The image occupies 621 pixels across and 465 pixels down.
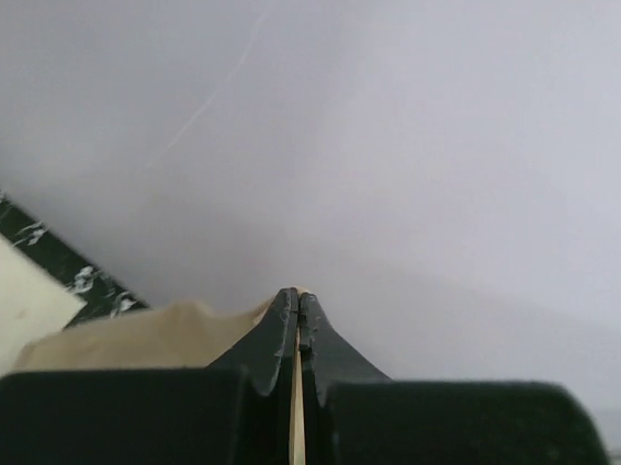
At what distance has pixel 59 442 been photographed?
0.099 feet

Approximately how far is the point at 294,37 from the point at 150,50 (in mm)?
146

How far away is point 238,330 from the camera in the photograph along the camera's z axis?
16.6 cm

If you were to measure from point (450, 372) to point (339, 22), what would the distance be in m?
0.60

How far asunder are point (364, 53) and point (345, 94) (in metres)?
0.04

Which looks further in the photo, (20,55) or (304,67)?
(20,55)

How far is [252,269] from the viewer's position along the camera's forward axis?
626 millimetres

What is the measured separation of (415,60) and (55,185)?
1.584 feet

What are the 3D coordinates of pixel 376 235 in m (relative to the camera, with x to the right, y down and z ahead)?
(0.084, 0.004, 0.546)

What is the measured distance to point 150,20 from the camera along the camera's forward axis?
403mm

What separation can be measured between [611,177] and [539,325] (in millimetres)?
261

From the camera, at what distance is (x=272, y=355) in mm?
86

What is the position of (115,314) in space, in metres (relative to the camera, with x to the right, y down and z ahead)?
(-0.308, 0.129, 0.665)

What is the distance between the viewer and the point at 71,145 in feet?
1.70

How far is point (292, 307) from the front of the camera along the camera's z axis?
0.12 metres

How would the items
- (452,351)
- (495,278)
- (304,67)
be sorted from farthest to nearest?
(452,351) → (495,278) → (304,67)

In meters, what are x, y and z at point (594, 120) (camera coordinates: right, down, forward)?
(0.268, -0.106, 0.407)

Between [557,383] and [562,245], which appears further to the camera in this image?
[557,383]

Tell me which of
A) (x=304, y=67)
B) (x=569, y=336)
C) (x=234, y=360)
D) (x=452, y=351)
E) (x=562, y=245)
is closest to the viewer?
(x=234, y=360)

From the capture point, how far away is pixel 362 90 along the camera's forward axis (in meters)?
0.42

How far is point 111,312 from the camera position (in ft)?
2.17

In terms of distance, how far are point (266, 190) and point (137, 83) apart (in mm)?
180

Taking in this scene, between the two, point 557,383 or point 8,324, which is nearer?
point 8,324
